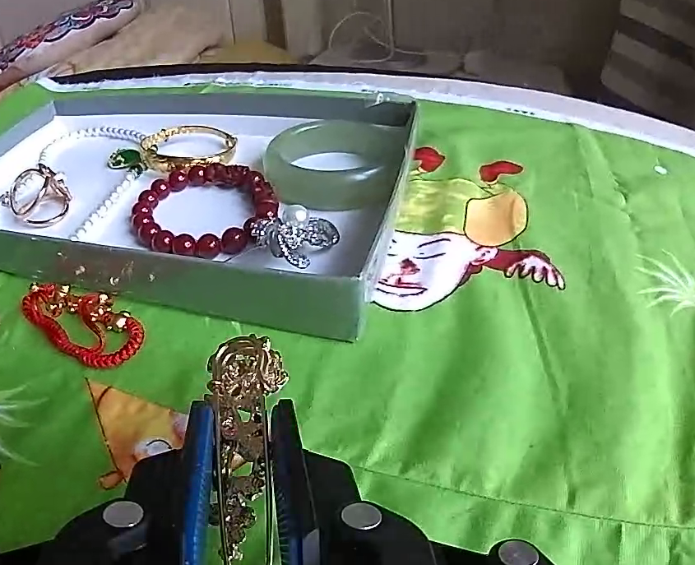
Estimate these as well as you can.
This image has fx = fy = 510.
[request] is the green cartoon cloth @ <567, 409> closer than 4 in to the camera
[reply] no
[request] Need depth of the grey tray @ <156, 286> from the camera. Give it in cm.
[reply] 19.8 cm
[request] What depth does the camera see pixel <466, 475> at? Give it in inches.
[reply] 5.8 in
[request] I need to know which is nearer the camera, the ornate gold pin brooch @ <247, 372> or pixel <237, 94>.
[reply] the ornate gold pin brooch @ <247, 372>
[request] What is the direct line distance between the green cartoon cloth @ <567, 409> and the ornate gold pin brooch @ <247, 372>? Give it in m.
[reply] 0.115 m
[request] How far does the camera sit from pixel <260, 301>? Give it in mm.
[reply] 187 mm
